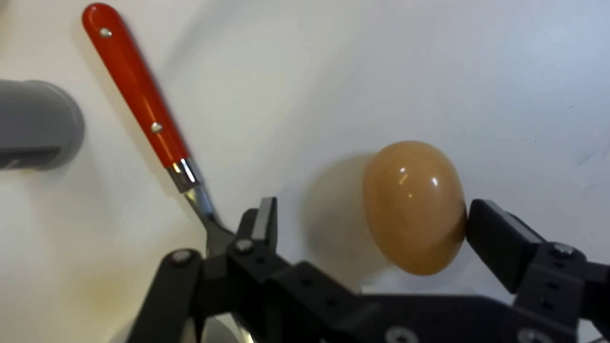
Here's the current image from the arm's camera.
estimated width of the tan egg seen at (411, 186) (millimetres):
44
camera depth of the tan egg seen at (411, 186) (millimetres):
149
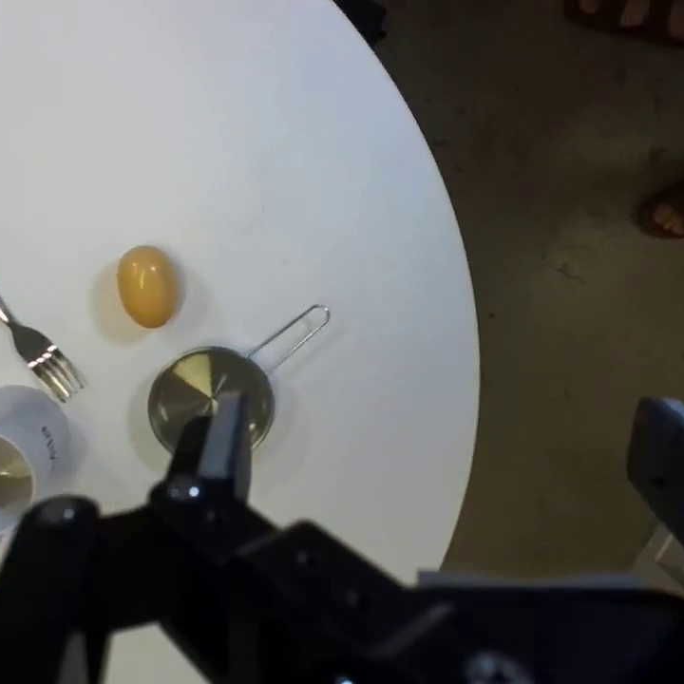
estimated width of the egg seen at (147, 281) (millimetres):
45
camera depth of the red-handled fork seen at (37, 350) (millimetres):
554
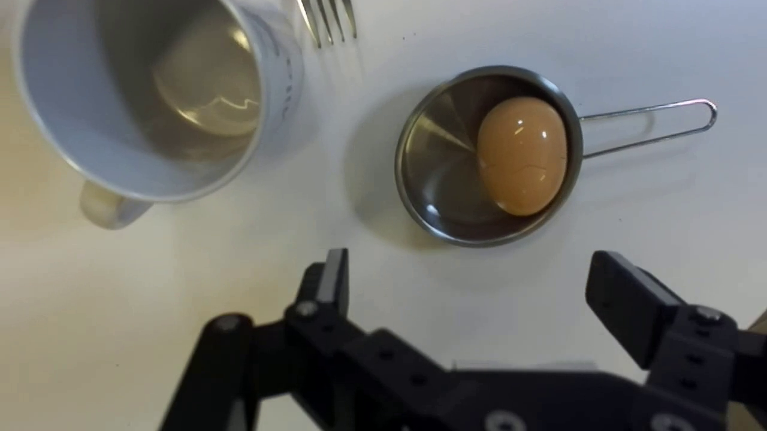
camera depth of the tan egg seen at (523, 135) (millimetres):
215
